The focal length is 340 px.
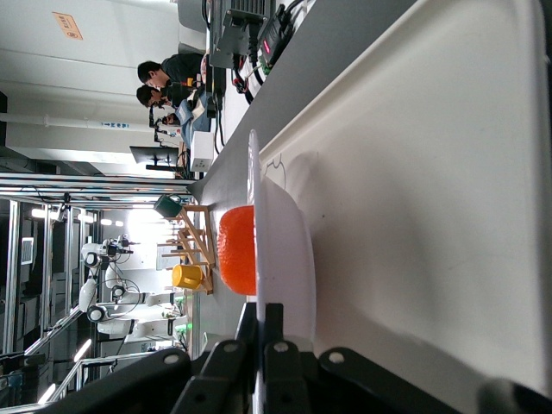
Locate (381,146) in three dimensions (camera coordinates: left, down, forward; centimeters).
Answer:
(-5.4, -3.2, 17.4)

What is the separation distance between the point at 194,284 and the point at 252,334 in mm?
885

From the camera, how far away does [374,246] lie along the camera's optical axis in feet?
0.583

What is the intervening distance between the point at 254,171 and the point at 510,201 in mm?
111

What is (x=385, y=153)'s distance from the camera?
0.171m

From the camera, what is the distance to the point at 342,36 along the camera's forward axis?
0.229m

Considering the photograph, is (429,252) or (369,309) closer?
(429,252)

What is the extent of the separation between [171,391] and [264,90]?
398mm

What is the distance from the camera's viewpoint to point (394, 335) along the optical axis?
0.159 meters

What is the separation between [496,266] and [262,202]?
0.340 ft

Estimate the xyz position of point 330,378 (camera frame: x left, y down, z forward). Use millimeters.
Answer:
(-16, 53, 104)

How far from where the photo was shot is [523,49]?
10.2cm

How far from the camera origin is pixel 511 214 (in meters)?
0.104

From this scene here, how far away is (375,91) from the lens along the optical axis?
18.2cm

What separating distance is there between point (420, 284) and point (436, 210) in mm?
33

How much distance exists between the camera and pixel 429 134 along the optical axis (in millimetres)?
141

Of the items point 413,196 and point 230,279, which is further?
point 230,279

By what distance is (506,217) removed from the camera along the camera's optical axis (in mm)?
106

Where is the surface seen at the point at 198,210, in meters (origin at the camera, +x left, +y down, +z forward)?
(0.270, 0.006, 1.133)

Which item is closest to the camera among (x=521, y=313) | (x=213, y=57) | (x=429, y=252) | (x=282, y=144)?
(x=521, y=313)

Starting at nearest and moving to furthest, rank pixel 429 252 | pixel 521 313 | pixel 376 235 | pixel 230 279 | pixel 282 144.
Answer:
pixel 521 313, pixel 429 252, pixel 376 235, pixel 230 279, pixel 282 144

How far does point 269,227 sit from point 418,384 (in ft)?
0.320

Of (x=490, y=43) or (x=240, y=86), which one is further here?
(x=240, y=86)
